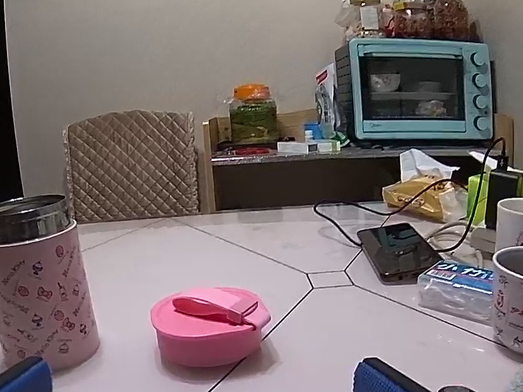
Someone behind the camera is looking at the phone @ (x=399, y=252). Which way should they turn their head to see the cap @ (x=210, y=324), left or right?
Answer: left
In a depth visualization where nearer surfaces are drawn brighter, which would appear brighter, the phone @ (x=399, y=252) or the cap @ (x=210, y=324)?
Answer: the cap
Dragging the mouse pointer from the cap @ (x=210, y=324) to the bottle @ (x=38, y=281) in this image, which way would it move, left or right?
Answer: left
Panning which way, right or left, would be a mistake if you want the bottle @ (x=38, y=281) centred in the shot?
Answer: right
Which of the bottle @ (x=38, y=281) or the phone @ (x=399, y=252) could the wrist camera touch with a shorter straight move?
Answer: the bottle
